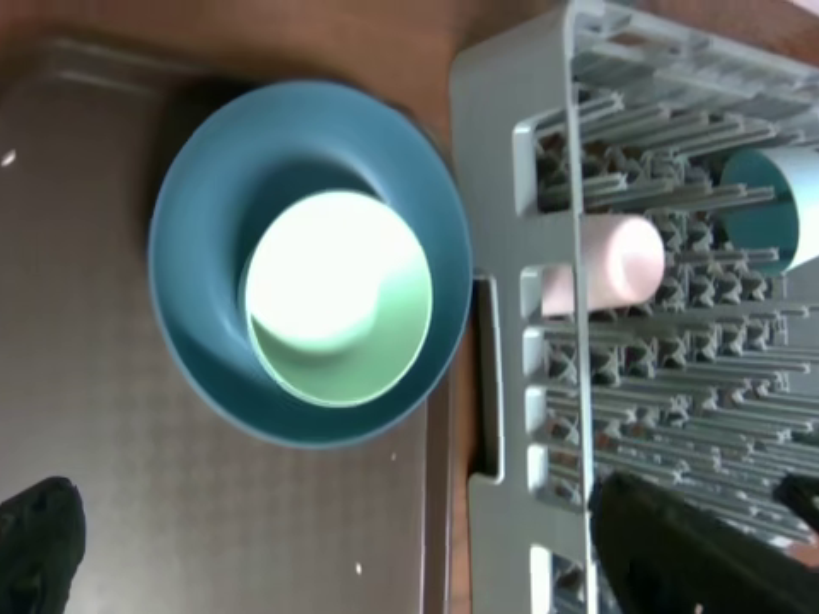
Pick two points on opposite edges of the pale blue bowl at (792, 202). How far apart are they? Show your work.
Actual size ≈ 10.6 cm
Opposite edges: (755, 148), (810, 258)
Size in the image = sqrt((810 - 755)^2 + (258 - 148)^2) = 123 px
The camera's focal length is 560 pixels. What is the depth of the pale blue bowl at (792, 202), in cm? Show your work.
Distance from the camera = focal length * actual size / size in the image = 560 * 10.6 / 123 = 48.3 cm
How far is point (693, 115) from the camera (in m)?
0.480
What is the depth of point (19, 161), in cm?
27.8
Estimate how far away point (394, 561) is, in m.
0.390
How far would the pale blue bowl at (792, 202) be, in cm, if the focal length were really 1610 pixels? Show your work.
Distance from the camera = focal length * actual size / size in the image = 1610 * 10.6 / 123 = 138.7 cm
